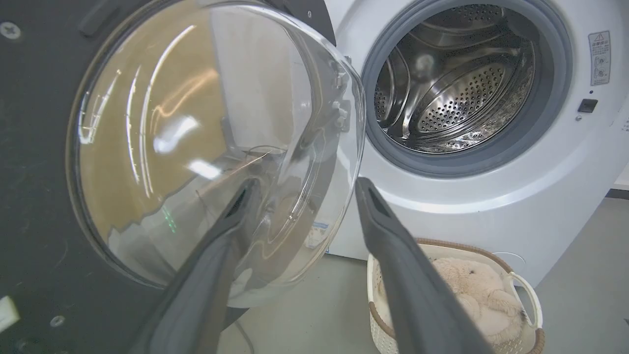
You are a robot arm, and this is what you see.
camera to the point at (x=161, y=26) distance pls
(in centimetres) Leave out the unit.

16.7

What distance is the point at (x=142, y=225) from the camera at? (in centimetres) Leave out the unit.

18.1

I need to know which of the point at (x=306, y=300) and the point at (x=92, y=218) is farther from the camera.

point at (x=306, y=300)

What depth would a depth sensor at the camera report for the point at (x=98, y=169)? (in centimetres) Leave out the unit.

15.7

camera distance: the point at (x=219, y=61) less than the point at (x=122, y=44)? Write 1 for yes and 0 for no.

0

